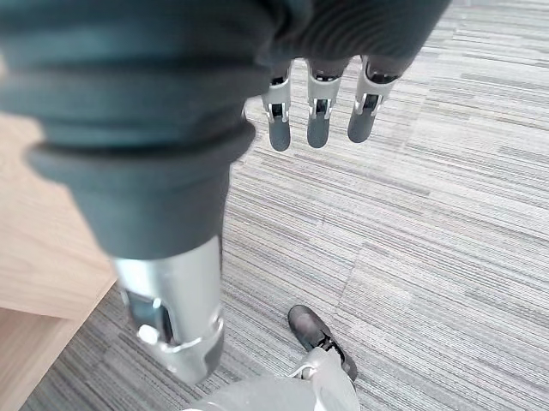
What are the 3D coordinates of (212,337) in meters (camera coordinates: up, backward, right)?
(-0.038, -0.086, -0.016)

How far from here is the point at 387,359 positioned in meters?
0.550

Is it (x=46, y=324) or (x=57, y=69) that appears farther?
(x=46, y=324)

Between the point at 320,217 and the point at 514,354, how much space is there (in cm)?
46.8

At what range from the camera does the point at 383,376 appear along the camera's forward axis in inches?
21.23

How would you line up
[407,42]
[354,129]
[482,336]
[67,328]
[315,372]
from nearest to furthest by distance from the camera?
[407,42]
[354,129]
[315,372]
[482,336]
[67,328]

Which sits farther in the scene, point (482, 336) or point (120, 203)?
point (482, 336)

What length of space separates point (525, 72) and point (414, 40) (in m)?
1.102

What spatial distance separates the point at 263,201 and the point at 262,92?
2.358 ft

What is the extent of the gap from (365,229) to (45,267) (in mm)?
707

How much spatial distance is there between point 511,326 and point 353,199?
1.340 ft

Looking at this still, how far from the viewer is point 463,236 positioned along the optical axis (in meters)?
0.624

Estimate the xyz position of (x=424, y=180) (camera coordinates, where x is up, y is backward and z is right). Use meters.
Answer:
(0.102, -0.703, 0.422)

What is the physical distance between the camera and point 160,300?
0.065m

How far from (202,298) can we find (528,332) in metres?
0.728

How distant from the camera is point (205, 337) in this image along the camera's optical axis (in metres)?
0.082

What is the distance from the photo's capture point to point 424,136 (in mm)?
761

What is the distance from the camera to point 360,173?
0.752 meters

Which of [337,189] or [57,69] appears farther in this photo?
[337,189]

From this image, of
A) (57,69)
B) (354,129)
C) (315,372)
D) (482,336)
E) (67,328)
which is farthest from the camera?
(67,328)

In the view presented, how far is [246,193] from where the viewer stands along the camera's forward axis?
801mm

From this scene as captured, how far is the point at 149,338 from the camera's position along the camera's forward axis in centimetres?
7.3

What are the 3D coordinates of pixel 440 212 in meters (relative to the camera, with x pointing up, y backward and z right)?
(0.017, -0.658, 0.434)
